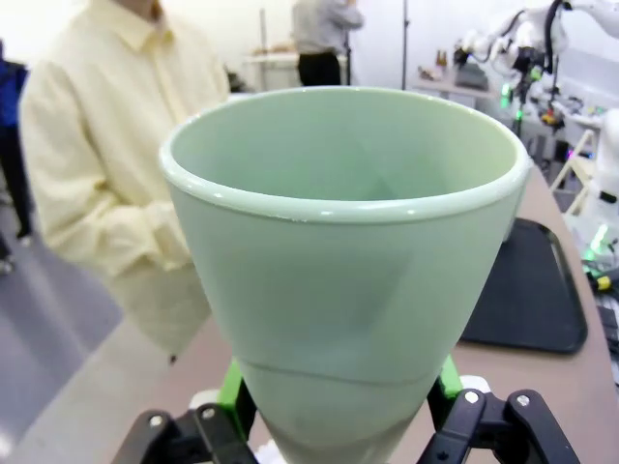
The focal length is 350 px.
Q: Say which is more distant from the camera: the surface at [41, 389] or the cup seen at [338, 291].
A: The surface at [41, 389]
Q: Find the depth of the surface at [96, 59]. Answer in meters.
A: 0.434 meters
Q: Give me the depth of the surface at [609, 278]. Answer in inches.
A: 24.7 inches
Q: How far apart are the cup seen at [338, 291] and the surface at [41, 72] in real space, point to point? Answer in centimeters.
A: 59.5 centimeters
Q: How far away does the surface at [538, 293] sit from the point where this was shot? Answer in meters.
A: 0.486 meters
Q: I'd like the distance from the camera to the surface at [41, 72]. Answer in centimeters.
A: 38.4 centimeters
